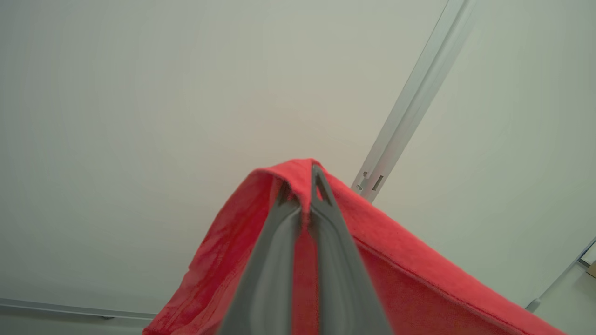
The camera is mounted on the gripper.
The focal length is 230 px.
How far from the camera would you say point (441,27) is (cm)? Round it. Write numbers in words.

Twenty-nine centimetres.

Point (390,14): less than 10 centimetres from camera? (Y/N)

N.

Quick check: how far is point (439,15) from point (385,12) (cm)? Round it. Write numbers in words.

Seven centimetres.

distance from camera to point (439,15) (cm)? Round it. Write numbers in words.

Twenty-eight centimetres.

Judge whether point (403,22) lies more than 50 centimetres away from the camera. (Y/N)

N.

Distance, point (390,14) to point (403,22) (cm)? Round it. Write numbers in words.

Two centimetres.

